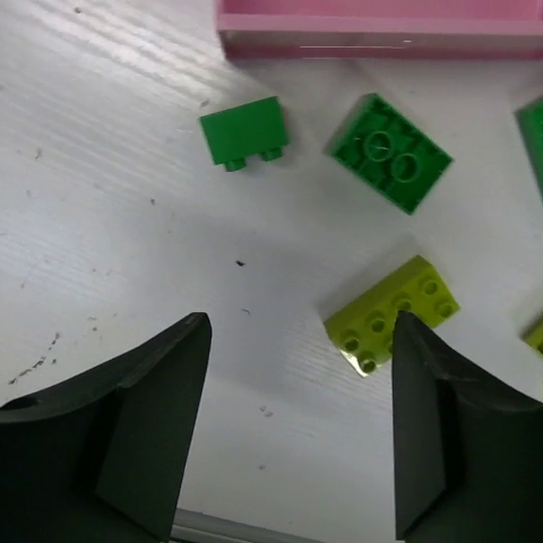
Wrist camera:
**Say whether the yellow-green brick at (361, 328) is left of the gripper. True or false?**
False

